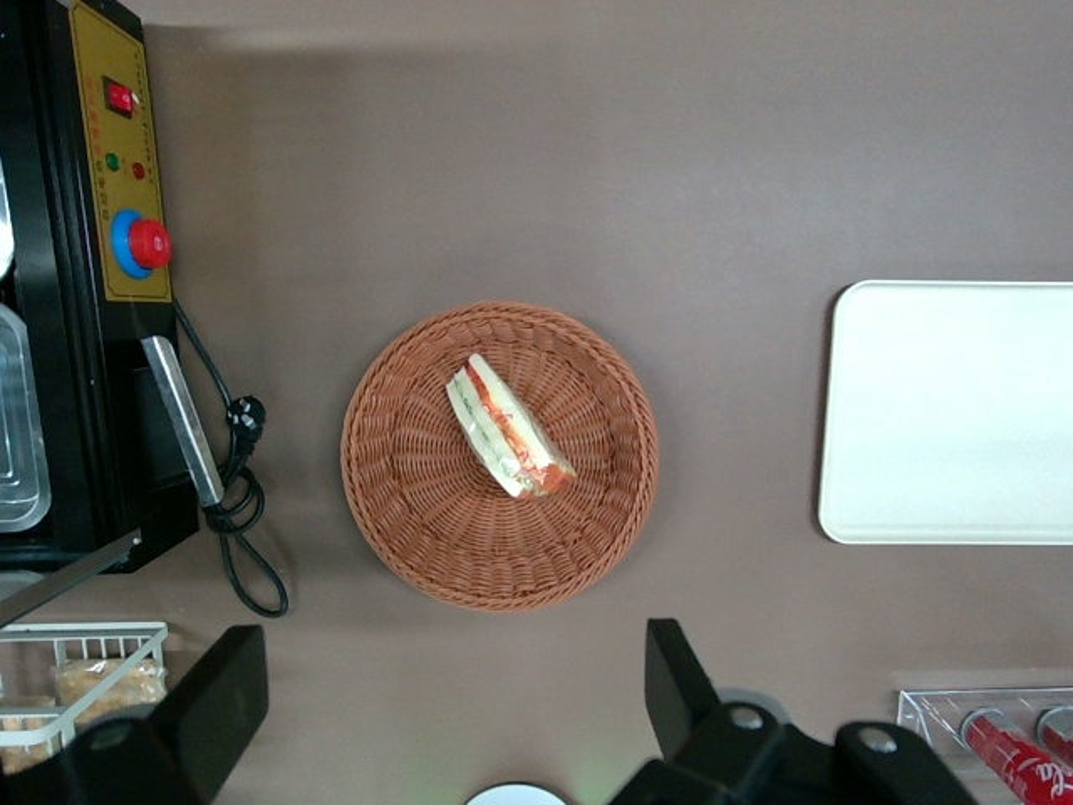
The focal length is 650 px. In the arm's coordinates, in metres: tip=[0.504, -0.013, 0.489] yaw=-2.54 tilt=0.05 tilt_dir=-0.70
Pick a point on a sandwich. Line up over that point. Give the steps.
Sandwich: pixel (508, 430)
Spot straight below the gripper: (530, 416)
Gap right in the picture ~ -0.019 m
Gap up in the picture ~ -0.010 m
Picture right, in the arm's axes = (cos(yaw), sin(yaw)) = (cos(-2.54), sin(-2.54)) = (-0.824, -0.566)
Picture up, in the arm's axes = (-sin(yaw), cos(yaw)) = (0.566, -0.824)
Move = gap right * picture right + gap up * picture up = -0.019 * (-0.824, -0.566) + (-0.010) * (0.566, -0.824) = (0.010, 0.019) m
Target = tip + move = (0.504, -0.013) + (0.010, 0.019) = (0.514, 0.006) m
Length of the move = sqrt(0.010**2 + 0.019**2) = 0.021 m
Lined up already (within 0.02 m)? 0.021 >= 0.02, so no
